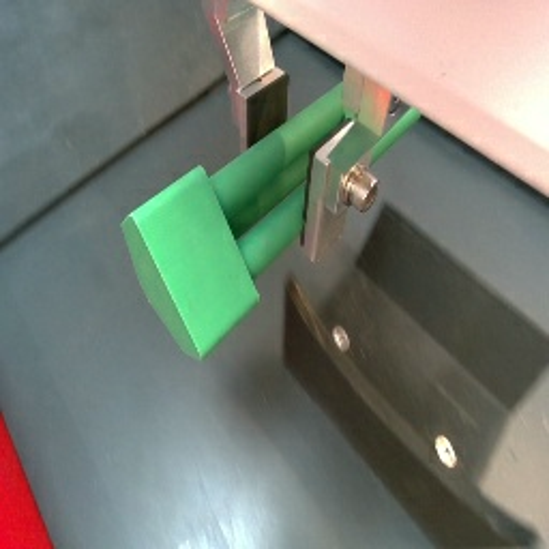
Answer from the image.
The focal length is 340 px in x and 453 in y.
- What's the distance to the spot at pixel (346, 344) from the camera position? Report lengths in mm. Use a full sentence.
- The spot at pixel (346, 344) has a depth from the camera of 218 mm.
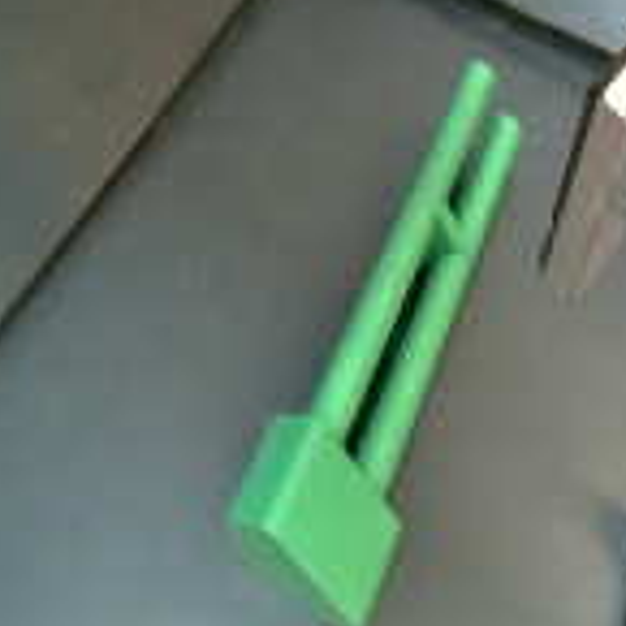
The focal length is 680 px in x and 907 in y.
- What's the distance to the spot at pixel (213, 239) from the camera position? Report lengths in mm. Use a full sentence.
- The spot at pixel (213, 239) has a depth from the camera of 251 mm.
